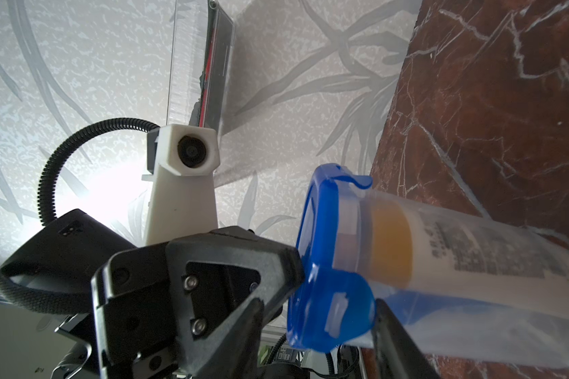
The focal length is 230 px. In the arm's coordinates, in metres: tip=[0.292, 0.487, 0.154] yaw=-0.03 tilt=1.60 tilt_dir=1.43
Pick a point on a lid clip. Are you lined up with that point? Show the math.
Lid clip: pixel (345, 299)
Going straight down, the gripper lands at: (325, 309)
Gap right in the picture ≈ 0.006 m
Gap up in the picture ≈ 0.001 m
Picture right, in the arm's axes = (cos(yaw), sin(yaw)) = (cos(-0.03), sin(-0.03)) = (1.000, -0.030)
Picture up, in the arm's axes = (-sin(yaw), cos(yaw)) = (0.030, 1.000)
Move = gap right * picture right + gap up * picture up = 0.006 * (1.000, -0.030) + 0.001 * (0.030, 1.000) = (0.006, 0.001) m
Target = tip + move = (0.292, 0.487) + (0.006, 0.001) = (0.298, 0.488) m
Distance to move = sqrt(0.006^2 + 0.001^2) = 0.006 m
Lined up (within 0.02 m)? 0.006 < 0.02, so yes
